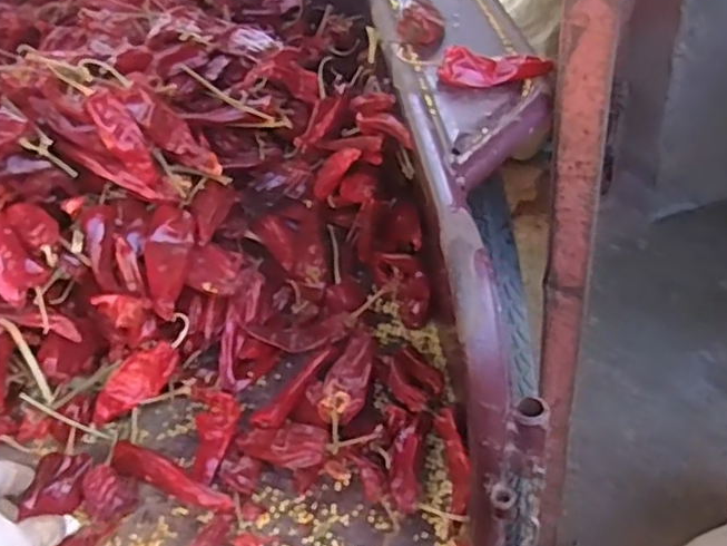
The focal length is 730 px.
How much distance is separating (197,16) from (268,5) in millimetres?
199

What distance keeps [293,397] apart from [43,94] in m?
0.287

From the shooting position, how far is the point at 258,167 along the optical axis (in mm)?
641

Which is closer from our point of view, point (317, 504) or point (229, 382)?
point (317, 504)

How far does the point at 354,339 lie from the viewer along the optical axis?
0.565 m

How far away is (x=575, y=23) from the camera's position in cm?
40.1

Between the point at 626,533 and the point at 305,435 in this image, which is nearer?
the point at 305,435

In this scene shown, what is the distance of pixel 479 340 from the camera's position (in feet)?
1.081

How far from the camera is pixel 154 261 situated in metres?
0.556

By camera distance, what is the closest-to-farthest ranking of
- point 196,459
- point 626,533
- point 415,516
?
point 415,516, point 196,459, point 626,533

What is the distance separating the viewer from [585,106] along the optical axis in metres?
0.430

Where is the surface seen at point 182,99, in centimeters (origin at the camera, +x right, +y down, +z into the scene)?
(-16.0, -15.3, 64.0)

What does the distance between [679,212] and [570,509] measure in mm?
634

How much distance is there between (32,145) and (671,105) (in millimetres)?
954

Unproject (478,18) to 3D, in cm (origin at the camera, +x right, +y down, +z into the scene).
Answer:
(8.6, -19.1, 54.0)

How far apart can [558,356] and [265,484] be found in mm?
242

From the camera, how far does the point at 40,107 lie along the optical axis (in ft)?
1.794

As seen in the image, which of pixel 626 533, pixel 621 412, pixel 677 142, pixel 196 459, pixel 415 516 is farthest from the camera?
pixel 677 142

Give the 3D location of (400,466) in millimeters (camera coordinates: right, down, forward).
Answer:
(25, 129, 488)

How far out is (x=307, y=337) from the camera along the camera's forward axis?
0.575 metres

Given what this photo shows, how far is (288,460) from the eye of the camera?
1.657 ft

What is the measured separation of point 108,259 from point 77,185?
71 mm

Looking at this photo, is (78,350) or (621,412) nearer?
(78,350)
